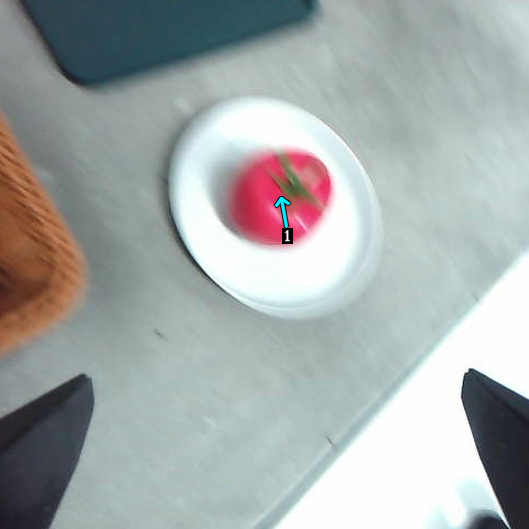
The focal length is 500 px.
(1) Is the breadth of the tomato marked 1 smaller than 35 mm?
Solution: no
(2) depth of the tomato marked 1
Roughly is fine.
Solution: 359 mm
